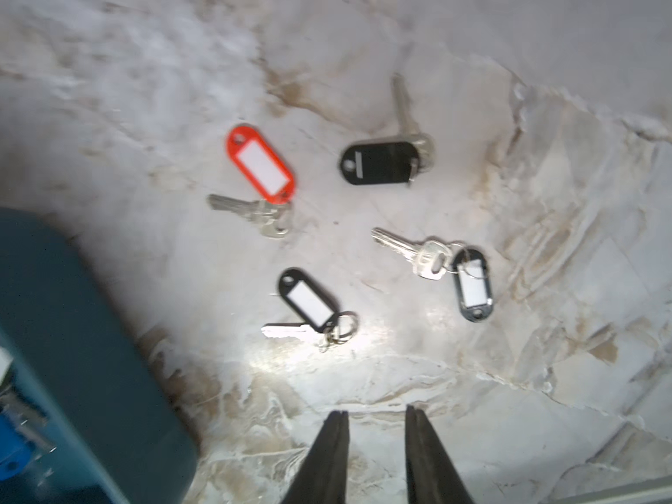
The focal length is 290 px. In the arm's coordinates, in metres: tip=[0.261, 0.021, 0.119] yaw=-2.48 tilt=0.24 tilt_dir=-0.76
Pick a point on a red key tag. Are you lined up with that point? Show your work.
Red key tag: at (251, 154)
Where the gripper would land: (385, 301)
Gap right in the picture ~ -0.081 m
Gap up in the picture ~ 0.088 m
Picture right, in the arm's axes = (cos(yaw), sin(yaw)) = (cos(-2.48), sin(-2.48)) = (-0.789, -0.614)
Picture up, in the arm's axes = (-sin(yaw), cos(yaw)) = (0.614, -0.789)
Move = gap right * picture right + gap up * picture up = -0.081 * (-0.789, -0.614) + 0.088 * (0.614, -0.789) = (0.118, -0.020) m
Target = tip + move = (0.261, 0.021) + (0.118, -0.020) = (0.379, 0.001) m
Length of the move = sqrt(0.118**2 + (-0.020)**2) = 0.120 m
Lined up (within 0.02 m)? 0.120 >= 0.02, so no
